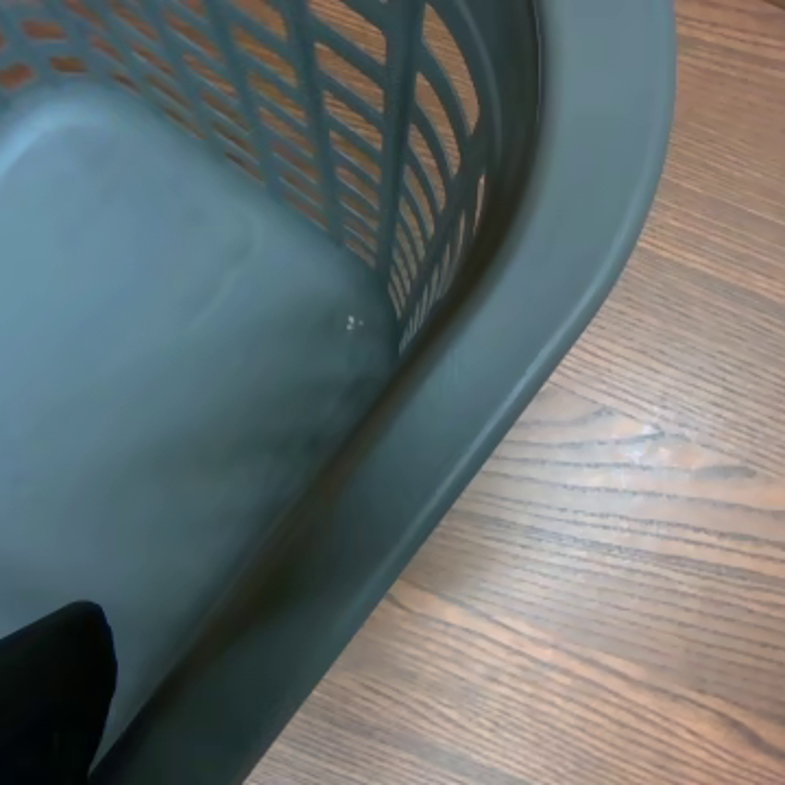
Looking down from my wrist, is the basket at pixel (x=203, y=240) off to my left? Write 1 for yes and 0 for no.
1
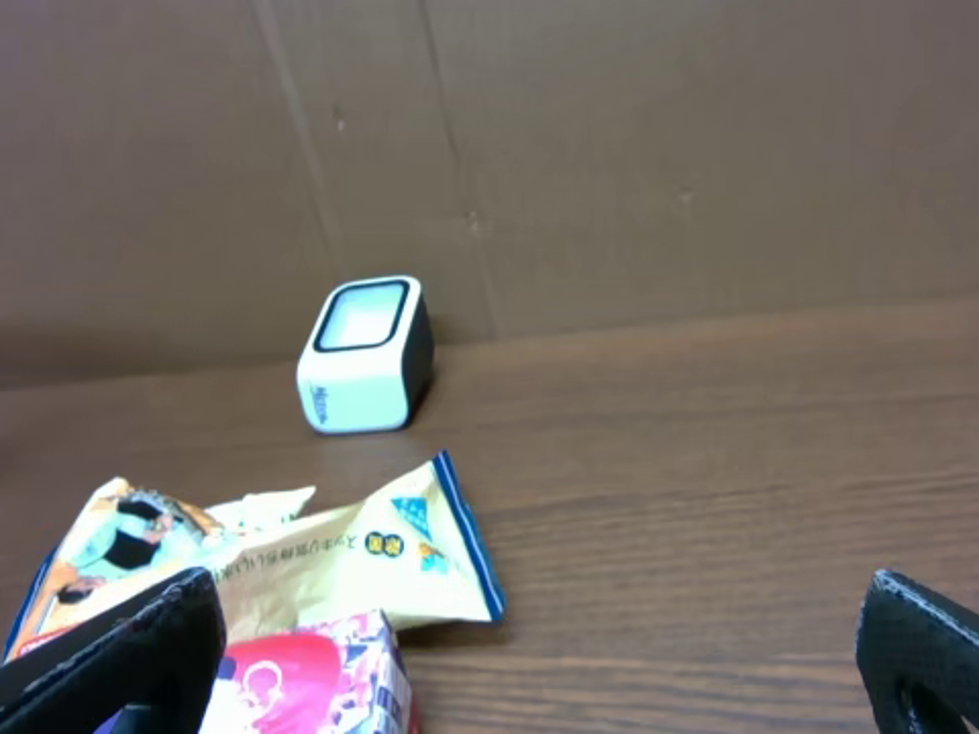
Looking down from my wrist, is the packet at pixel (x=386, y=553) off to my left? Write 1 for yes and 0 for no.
1
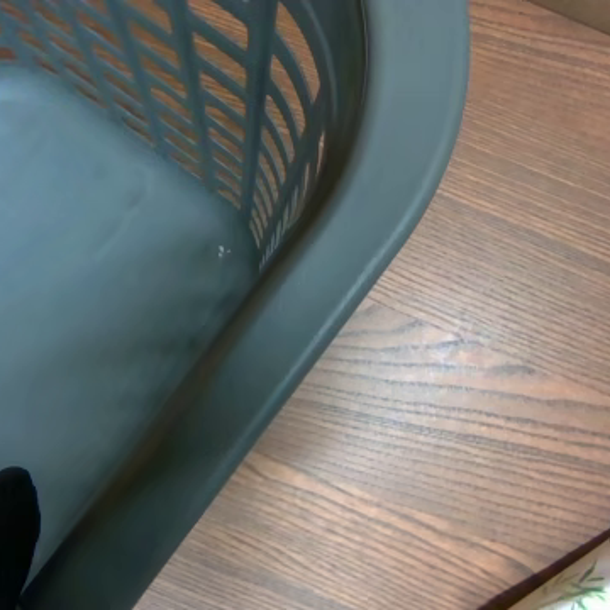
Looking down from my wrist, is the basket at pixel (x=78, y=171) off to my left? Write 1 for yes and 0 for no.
1
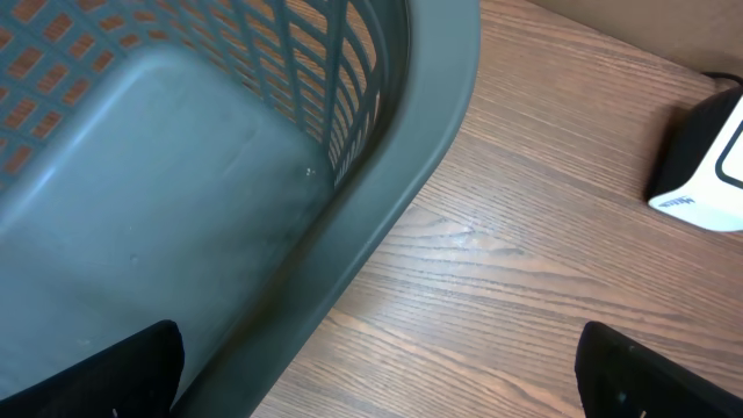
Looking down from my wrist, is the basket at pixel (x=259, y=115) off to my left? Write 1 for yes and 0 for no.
1
